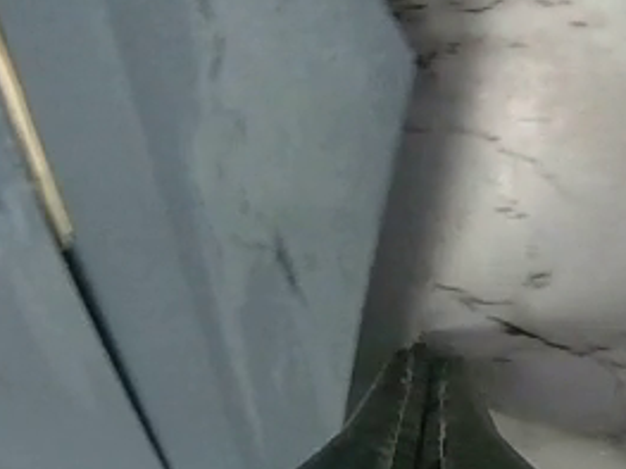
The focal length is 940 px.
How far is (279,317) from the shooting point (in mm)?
159

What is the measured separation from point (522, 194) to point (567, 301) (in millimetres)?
18

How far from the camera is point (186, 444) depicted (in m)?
0.191

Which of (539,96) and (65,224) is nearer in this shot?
(539,96)

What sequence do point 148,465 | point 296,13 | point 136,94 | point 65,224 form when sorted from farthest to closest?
1. point 148,465
2. point 65,224
3. point 136,94
4. point 296,13

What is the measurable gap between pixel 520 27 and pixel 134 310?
9.4 centimetres

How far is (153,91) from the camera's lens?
0.505 ft

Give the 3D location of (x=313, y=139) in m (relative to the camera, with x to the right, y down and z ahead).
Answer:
(0.000, -0.014, 0.139)

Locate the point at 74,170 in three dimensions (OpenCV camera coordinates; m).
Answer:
(-0.041, -0.011, 0.173)

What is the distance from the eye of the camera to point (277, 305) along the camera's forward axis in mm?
158

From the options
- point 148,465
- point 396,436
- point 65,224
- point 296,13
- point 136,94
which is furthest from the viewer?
point 148,465

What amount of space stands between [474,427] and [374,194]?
4.1cm

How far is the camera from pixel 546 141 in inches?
4.92

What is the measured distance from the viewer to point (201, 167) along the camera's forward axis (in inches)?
6.09

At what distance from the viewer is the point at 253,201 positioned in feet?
0.495

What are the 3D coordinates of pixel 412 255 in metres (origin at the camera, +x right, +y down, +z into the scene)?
(0.016, 0.003, 0.144)

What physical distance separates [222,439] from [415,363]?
0.055 m

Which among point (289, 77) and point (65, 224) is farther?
point (65, 224)

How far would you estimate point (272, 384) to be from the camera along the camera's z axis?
0.168 meters

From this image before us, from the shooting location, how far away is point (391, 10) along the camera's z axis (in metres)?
0.129

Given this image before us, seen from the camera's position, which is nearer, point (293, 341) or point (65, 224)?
point (293, 341)

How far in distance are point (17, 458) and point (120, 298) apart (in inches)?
2.55
